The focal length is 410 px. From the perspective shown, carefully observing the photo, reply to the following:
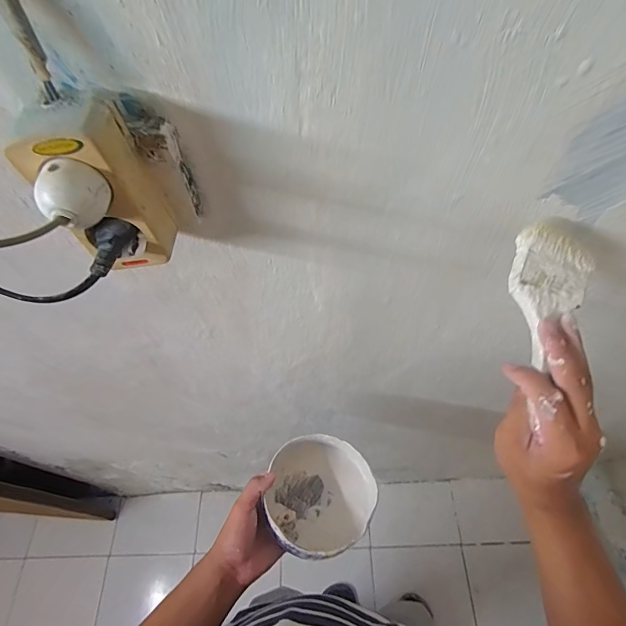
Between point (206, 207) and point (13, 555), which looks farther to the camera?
point (13, 555)

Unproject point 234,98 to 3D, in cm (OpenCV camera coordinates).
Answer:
(-4.9, -13.4, 25.5)

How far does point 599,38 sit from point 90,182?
0.985 ft

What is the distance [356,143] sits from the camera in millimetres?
286

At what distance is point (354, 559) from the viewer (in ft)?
4.411

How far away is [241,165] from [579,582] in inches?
16.53

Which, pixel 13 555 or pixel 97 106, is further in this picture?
pixel 13 555

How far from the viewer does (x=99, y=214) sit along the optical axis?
238 mm

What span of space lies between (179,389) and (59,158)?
470 millimetres

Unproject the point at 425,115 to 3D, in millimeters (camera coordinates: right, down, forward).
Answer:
(74, -130, 270)

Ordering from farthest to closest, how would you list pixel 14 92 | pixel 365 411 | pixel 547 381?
pixel 365 411 → pixel 547 381 → pixel 14 92

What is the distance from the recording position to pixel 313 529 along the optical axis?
1.800 ft

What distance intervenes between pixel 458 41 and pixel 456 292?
0.264m

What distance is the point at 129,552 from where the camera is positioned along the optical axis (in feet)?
4.535

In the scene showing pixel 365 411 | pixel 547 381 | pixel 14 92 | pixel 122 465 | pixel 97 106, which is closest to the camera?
pixel 97 106

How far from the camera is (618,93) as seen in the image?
0.857 ft

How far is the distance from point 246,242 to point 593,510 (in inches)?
58.32

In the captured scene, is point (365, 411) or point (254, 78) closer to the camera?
point (254, 78)

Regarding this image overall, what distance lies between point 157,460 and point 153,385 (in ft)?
1.783

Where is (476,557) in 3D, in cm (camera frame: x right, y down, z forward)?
(52.8, 78.8, 131.5)

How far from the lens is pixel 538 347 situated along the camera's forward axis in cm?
33.2

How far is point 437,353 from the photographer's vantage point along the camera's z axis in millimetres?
575

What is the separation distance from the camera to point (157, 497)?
1.449 meters
